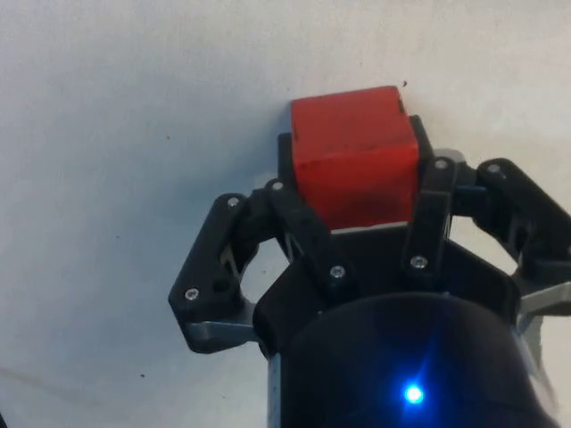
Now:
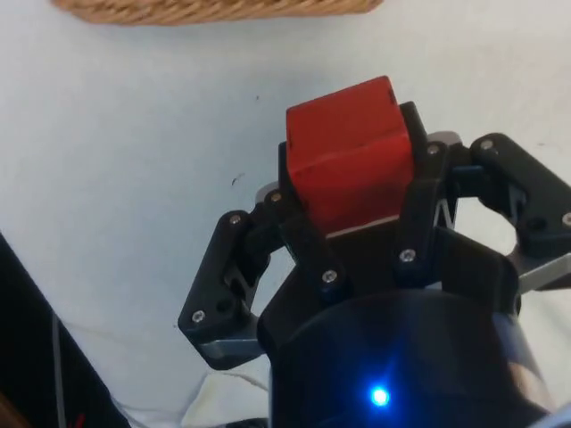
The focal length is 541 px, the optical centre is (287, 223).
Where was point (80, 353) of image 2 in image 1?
out of view
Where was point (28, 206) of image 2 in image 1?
out of view
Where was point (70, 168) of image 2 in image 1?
[59, 138]
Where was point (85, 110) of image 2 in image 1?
[120, 48]
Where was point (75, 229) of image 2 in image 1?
[36, 230]
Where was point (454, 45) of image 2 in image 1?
out of view
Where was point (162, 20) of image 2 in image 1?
out of view
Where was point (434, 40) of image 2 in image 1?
out of view
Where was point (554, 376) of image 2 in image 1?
out of view
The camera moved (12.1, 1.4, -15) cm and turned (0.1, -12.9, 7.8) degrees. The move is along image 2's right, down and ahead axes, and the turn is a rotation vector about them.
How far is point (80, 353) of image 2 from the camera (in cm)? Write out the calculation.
In image 1: out of view, so can't triangulate
Depth ~ 62.5 cm
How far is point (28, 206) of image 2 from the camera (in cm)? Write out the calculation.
In image 1: out of view, so can't triangulate
Depth ~ 47.3 cm
